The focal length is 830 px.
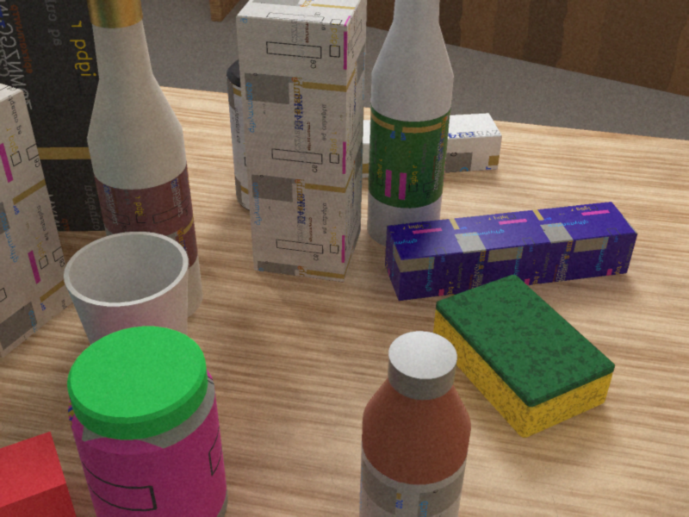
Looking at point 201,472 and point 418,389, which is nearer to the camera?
point 418,389

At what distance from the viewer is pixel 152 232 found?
0.541 m

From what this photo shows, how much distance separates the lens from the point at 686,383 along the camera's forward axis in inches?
21.59

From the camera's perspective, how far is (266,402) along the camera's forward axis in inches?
20.92

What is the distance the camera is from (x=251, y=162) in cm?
58.1

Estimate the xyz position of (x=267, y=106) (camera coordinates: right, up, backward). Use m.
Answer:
(-0.052, 0.102, -0.552)

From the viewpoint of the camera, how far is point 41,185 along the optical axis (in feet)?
1.788

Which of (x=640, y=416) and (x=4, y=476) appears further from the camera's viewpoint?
(x=640, y=416)

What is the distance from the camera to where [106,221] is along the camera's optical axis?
54.8cm

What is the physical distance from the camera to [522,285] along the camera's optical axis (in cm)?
57.4

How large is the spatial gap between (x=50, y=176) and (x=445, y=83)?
0.314 metres

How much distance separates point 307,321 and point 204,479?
193 millimetres

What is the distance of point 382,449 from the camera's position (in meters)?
0.374

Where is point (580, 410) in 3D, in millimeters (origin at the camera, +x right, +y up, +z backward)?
(149, -96, -522)

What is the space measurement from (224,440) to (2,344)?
173 millimetres

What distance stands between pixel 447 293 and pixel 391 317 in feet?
0.163

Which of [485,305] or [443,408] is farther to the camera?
[485,305]
